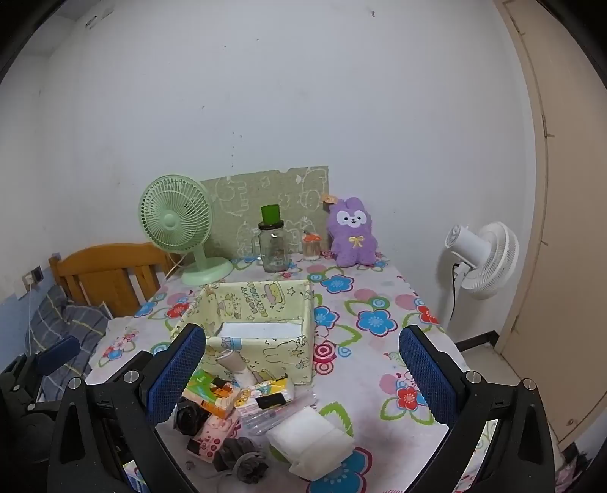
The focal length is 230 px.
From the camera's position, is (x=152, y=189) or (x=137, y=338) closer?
(x=137, y=338)

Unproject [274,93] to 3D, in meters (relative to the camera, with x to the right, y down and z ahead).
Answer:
(-0.084, -0.515, 0.590)

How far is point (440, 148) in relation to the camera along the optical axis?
0.660 m

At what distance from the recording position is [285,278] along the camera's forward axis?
2.064ft

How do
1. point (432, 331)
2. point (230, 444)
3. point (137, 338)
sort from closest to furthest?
point (230, 444)
point (432, 331)
point (137, 338)

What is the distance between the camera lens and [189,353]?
0.280 ft

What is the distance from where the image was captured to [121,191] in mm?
671

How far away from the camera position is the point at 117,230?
72.6 centimetres

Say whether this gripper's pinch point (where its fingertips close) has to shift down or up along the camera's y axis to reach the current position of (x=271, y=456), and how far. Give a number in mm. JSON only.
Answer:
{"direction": "down", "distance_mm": 194}

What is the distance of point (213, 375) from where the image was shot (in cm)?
29.0

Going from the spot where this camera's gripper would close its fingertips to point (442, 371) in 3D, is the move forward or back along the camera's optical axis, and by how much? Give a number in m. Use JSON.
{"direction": "back", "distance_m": 0.061}

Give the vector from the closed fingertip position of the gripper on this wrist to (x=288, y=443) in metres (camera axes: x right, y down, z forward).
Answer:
(-0.016, 0.166, 0.069)

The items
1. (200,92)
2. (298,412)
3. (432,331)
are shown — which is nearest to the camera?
(298,412)

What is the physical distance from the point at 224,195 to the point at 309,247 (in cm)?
32.6

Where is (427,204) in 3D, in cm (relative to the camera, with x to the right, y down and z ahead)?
(45.2, -20.0, 74.0)

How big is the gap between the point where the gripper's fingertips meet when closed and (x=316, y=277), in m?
0.489

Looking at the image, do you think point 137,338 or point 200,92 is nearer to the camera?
point 137,338

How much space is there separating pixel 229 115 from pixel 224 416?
2.502ft

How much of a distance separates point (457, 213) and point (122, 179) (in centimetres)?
129.6

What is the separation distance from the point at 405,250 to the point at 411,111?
0.506m

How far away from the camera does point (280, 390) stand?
24.1cm

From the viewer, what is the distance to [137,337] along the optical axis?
1.332ft

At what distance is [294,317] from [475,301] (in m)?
1.027

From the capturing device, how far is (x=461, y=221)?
2.511 feet

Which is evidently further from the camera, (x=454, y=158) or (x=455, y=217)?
(x=455, y=217)

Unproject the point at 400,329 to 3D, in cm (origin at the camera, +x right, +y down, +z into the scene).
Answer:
(18.2, 12.9, 39.0)

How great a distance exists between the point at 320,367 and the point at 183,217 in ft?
1.492
